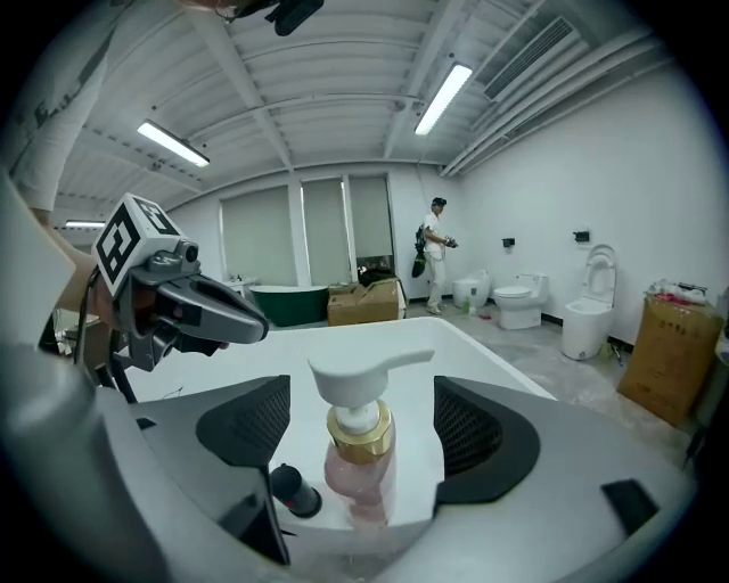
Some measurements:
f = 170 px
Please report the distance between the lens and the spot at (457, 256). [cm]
In camera coordinates, the spot at (457, 256) has a depth of 316.6 centimeters.
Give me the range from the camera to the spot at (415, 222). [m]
Looking through the camera, the spot at (415, 222) is about 3.026 meters away.
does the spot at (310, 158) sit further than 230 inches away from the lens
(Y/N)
N
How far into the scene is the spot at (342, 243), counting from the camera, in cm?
The spot at (342, 243) sits 311.5 centimeters from the camera.
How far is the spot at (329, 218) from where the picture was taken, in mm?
From the viewpoint of this photo, the spot at (329, 218) is 3008 millimeters away.
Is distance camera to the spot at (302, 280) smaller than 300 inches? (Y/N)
Y
